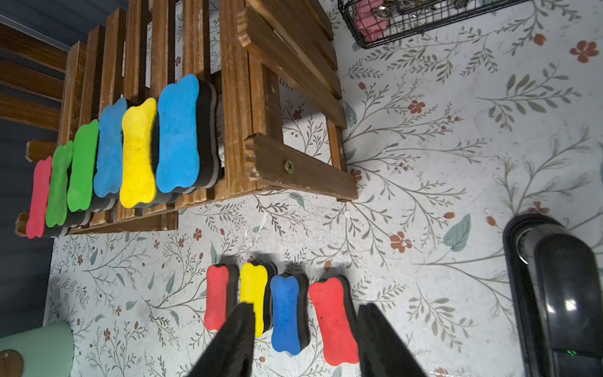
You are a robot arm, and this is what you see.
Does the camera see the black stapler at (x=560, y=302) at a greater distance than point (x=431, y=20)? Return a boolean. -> False
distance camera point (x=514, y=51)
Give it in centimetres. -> 22.4 centimetres
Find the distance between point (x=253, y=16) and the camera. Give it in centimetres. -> 15.3 centimetres
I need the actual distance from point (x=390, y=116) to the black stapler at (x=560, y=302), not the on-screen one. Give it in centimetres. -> 19.0 centimetres
